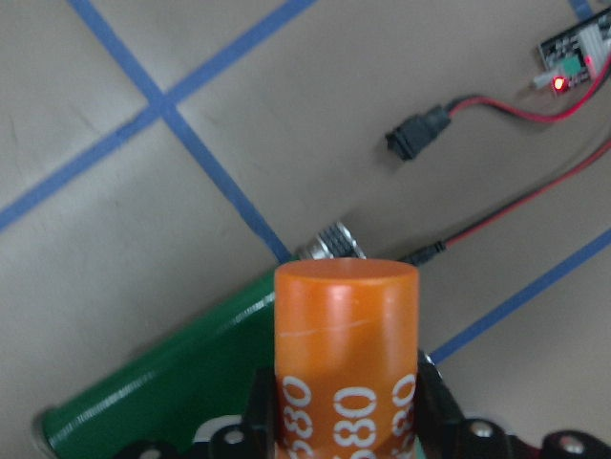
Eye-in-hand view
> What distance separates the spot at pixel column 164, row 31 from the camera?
Roughly 255 millimeters.
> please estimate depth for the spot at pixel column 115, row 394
Roughly 225 millimeters.
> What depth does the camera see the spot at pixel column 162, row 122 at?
Roughly 263 millimeters.
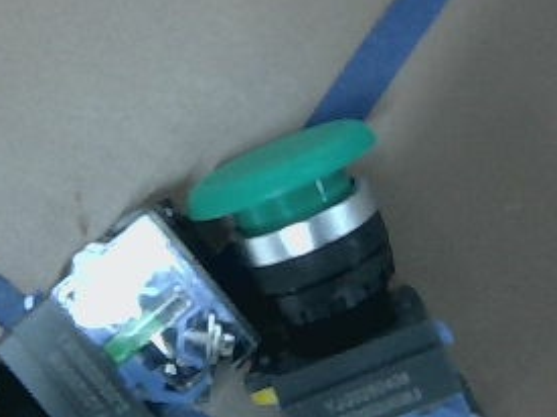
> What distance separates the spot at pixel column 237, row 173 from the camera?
Roughly 172 millimeters.
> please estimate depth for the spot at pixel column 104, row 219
Roughly 202 millimeters.
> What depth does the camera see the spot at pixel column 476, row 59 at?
Roughly 196 millimeters.
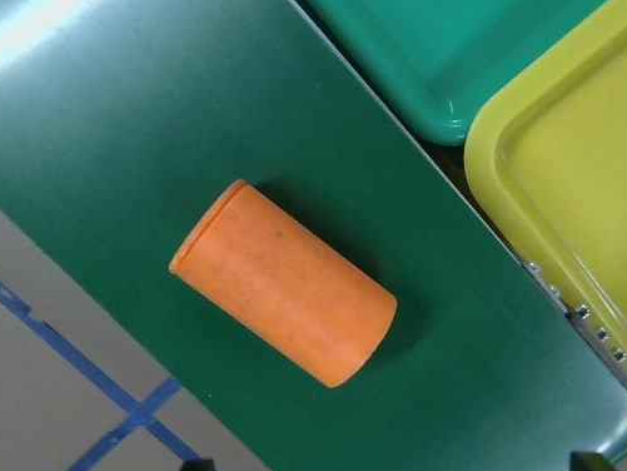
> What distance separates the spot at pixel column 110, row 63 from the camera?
Roughly 238 millimeters.
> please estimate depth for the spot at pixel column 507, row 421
Roughly 260 millimeters.
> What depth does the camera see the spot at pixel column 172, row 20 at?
Roughly 233 millimeters.
